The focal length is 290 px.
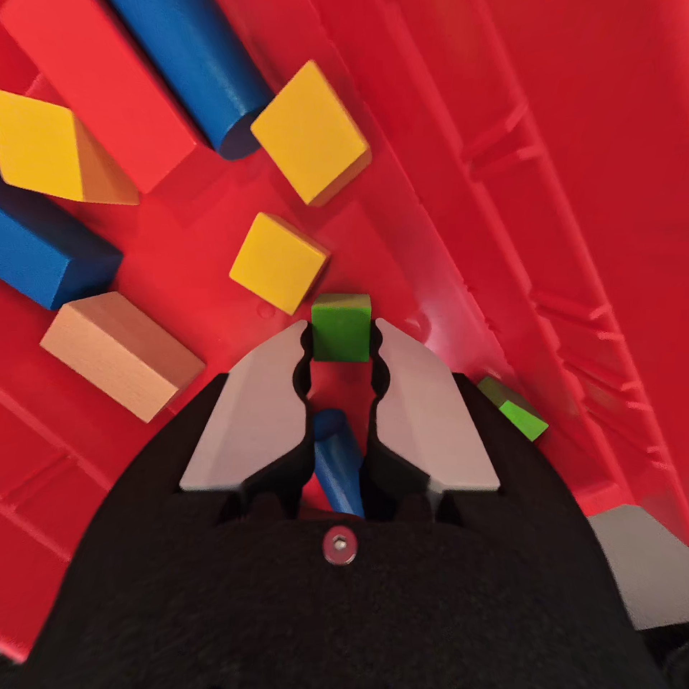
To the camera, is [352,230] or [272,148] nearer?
[272,148]

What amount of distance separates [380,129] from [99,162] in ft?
0.365

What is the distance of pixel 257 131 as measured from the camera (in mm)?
98

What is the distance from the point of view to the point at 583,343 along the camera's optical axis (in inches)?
3.22

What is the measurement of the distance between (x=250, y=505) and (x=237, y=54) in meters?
0.136

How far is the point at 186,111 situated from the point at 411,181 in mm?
90

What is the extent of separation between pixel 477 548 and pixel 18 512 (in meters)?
0.163

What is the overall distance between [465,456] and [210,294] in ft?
0.460

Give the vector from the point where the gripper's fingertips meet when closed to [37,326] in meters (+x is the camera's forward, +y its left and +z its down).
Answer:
(0.000, 0.151, 0.001)

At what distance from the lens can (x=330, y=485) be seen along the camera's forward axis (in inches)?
6.04

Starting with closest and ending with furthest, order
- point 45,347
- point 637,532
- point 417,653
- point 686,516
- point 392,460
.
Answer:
1. point 417,653
2. point 392,460
3. point 686,516
4. point 45,347
5. point 637,532

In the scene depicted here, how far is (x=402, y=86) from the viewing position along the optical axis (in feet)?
0.275

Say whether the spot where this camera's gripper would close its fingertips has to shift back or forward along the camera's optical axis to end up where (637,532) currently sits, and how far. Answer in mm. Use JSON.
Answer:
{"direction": "forward", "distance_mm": 49}

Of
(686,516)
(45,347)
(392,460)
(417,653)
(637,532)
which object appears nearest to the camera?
(417,653)

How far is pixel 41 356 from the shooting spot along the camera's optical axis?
0.139 m

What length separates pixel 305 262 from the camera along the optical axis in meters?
0.113

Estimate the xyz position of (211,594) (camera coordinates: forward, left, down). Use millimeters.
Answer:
(43, 20, 38)

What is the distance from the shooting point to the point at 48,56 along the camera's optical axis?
0.304ft

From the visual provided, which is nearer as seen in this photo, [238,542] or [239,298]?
[238,542]

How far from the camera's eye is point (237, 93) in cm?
9.5

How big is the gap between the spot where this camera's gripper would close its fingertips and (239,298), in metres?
0.056

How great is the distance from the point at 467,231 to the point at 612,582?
0.320 ft

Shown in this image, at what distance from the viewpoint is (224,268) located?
14.6 cm

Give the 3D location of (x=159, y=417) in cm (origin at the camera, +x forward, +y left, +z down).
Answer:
(17.2, 11.0, 4.3)

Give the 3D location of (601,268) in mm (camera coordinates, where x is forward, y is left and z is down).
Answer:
(61, -54, -16)

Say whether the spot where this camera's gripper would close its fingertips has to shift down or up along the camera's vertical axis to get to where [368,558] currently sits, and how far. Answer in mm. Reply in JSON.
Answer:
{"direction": "down", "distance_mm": 45}
